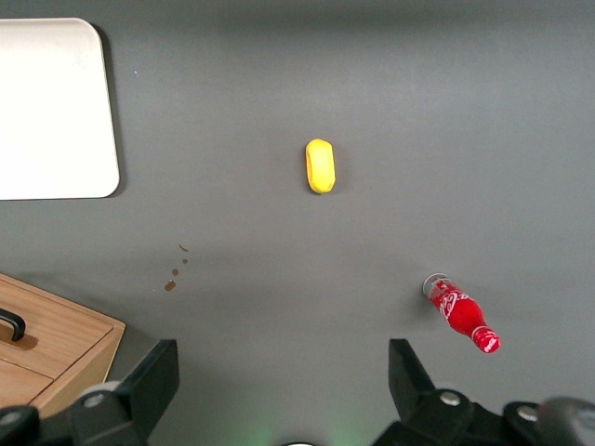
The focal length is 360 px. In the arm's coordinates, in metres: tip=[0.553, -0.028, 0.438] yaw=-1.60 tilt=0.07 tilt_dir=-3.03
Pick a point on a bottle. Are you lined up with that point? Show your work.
Bottle: pixel (461, 311)
Spot straight below the gripper: (294, 202)
Error right in the picture ≈ 0.230 m
Error up in the picture ≈ -0.140 m
Picture right, in the arm's axes = (cos(yaw), sin(yaw)) = (cos(-1.60), sin(-1.60)) = (-0.029, -1.000)
Picture up, in the arm's axes = (-sin(yaw), cos(yaw)) = (1.000, -0.029)
Move = error right · picture right + error up · picture up = 0.230 · (-0.029, -1.000) + (-0.140) · (1.000, -0.029) = (-0.147, -0.226) m
Target = tip + move = (0.553, -0.028) + (-0.147, -0.226) = (0.406, -0.254) m
Length of the move = √((-0.147)² + (-0.226)²) = 0.270 m
Lined up (within 0.02 m)? 0.270 ≥ 0.02, so no
